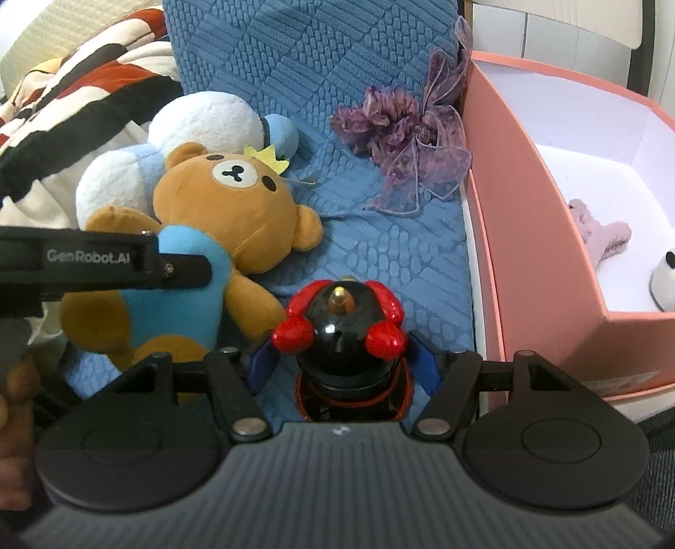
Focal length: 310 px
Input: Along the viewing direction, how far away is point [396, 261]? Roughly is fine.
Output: approx. 25 cm
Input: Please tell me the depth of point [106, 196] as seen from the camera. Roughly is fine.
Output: approx. 21 cm
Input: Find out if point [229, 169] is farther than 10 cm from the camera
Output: yes
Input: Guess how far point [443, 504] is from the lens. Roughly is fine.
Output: approx. 4 cm
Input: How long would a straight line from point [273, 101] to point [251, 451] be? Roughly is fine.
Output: approx. 38 cm
